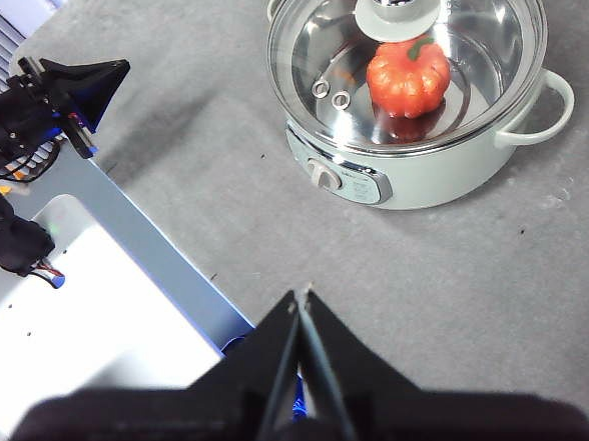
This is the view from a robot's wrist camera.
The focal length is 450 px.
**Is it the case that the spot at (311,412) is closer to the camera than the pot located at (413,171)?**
yep

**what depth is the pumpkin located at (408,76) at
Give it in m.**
0.419 m

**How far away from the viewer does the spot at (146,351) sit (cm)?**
49.6 cm

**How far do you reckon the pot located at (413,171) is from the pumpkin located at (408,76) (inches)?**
4.0 in

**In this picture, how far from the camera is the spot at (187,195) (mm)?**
562 mm

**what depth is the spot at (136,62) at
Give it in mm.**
667 mm

